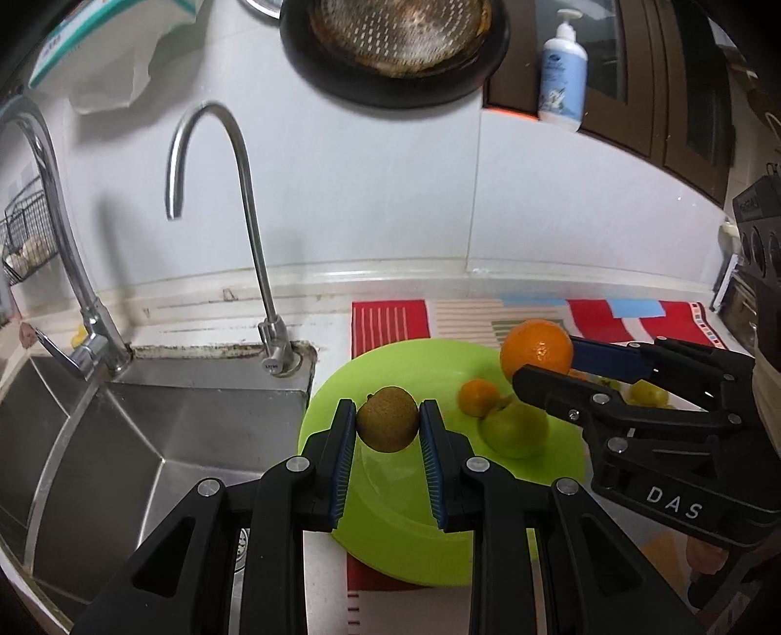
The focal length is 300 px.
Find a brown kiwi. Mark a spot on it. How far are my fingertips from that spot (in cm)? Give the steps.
Where the fingertips would meet: at (386, 410), depth ≈ 13.1 cm
Brown kiwi: at (386, 422), depth ≈ 11.0 cm
Ahead = object depth − fingertip depth = 11.0 − 13.1 = -2.1 cm
Right of the fingertips ≈ 0.0 cm
Down from the fingertips ≈ -0.1 cm
Total distance = √(ahead² + right² + down²) = √((-2.1)² + 0.0² + (-0.1)²) = 2.1 cm
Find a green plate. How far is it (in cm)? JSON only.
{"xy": [389, 530], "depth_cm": 15.7}
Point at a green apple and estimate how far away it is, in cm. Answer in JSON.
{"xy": [516, 428], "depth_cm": 18.3}
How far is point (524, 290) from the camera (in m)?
0.37
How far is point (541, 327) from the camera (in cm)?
13.9
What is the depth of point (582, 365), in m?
0.14
